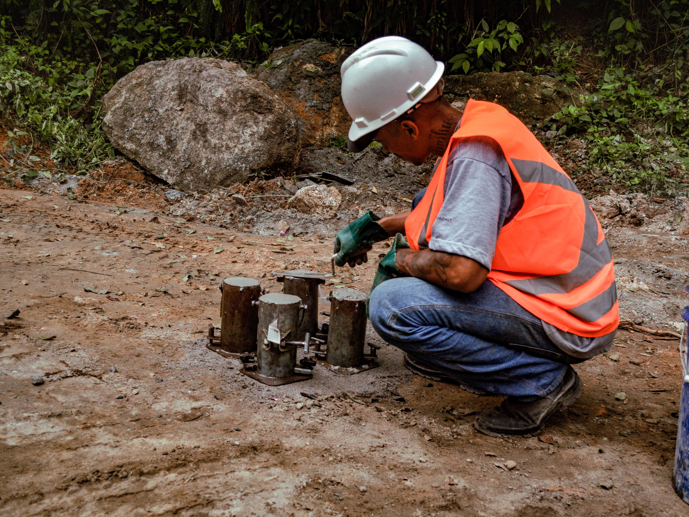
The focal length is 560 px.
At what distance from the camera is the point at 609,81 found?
6453 millimetres

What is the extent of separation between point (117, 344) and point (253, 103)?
402cm

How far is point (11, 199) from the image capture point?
512 centimetres

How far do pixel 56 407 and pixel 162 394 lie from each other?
1.23 feet

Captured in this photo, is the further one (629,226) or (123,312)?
(629,226)

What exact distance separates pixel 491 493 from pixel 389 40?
5.48ft

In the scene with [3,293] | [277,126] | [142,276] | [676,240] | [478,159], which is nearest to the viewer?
[478,159]

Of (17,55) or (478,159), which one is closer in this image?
(478,159)

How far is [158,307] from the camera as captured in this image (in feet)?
10.6

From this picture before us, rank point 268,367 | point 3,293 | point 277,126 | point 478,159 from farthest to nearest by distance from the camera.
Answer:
1. point 277,126
2. point 3,293
3. point 268,367
4. point 478,159

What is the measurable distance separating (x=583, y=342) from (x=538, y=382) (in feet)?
0.75

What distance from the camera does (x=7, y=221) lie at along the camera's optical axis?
452 centimetres

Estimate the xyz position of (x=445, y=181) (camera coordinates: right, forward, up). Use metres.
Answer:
(0.35, 1.92, 0.26)

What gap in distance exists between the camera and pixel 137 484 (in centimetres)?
164

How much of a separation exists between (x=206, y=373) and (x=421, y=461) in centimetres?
106

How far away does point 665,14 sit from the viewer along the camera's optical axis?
6740mm

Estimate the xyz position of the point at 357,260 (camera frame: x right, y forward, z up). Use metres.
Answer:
(0.07, 2.72, -0.01)

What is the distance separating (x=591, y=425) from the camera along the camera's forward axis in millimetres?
2237

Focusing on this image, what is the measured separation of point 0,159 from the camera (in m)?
5.91

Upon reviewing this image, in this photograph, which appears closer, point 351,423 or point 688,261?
point 351,423

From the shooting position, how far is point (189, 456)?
1802mm

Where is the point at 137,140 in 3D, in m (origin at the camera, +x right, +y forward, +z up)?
(-2.24, 6.05, 1.27)

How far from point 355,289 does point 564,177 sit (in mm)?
1142
